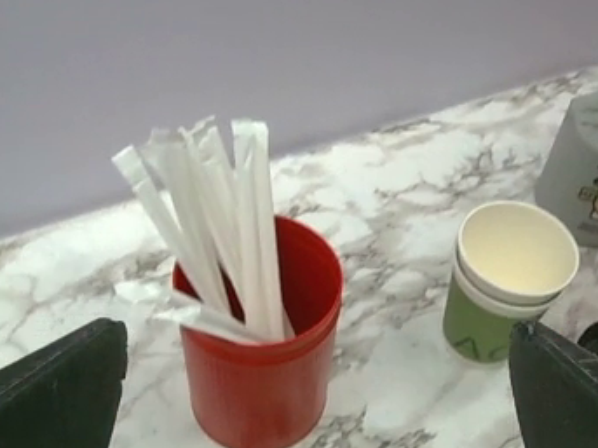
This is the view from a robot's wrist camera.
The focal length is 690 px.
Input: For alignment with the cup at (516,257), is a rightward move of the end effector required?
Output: Yes
